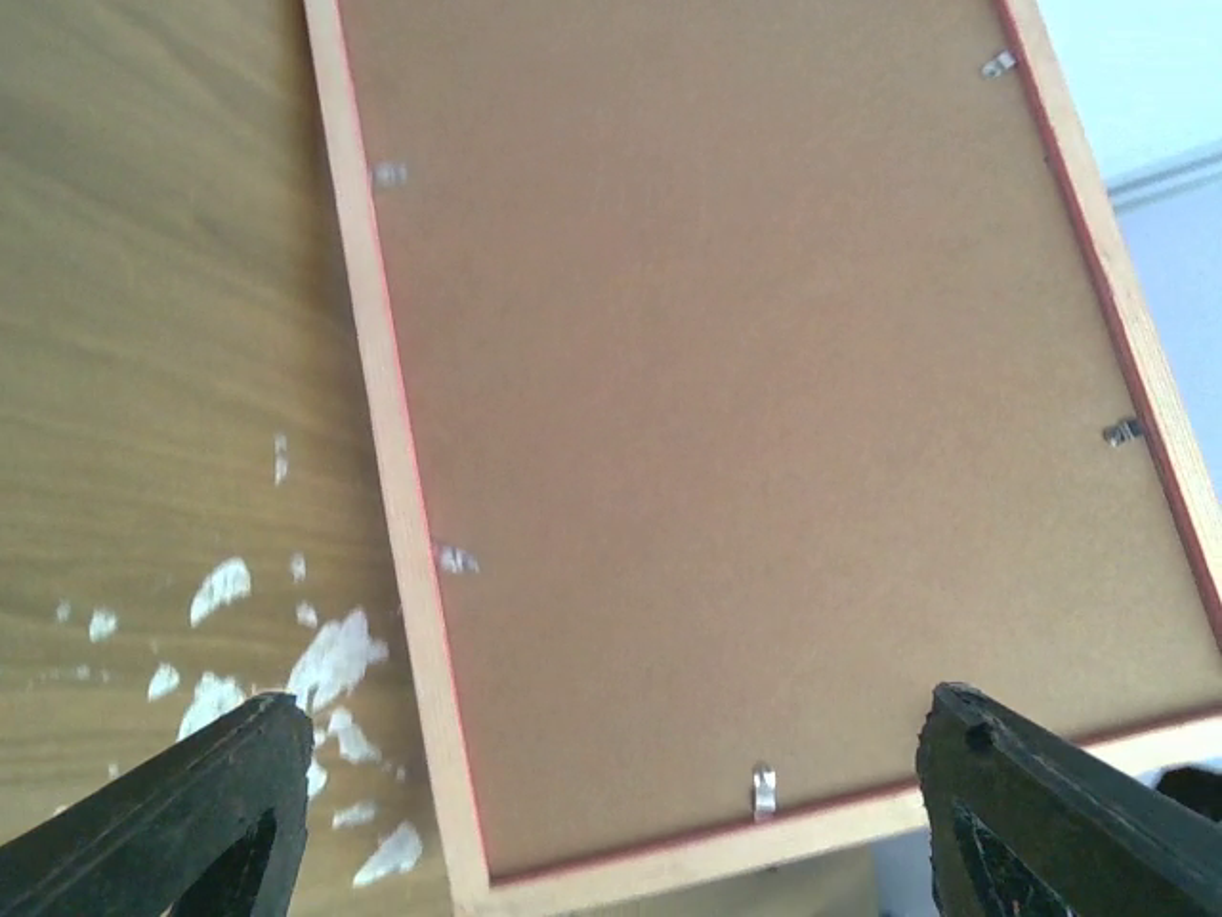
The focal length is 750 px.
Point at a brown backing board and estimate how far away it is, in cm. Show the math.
Location: (760, 371)
Opposite edges: (416, 439), (1098, 314)
Apparent span = √((1098 - 416)² + (439 - 314)²) = 693 px
Physical span ≈ 26.5 cm
Distance from the camera = focal length × physical span / apparent span = 750 × 26.5 / 693 = 28.7 cm
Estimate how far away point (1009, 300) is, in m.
0.28
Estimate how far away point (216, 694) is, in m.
0.26
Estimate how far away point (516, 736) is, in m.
0.28
